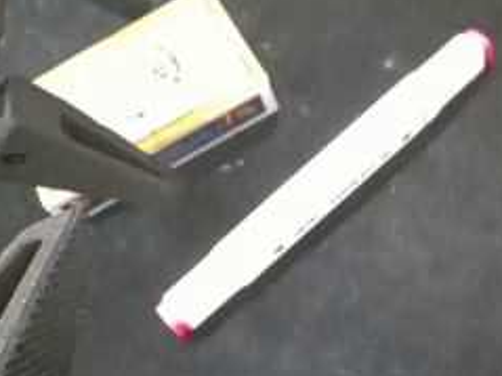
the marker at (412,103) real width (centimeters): 1.7
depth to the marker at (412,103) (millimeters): 238
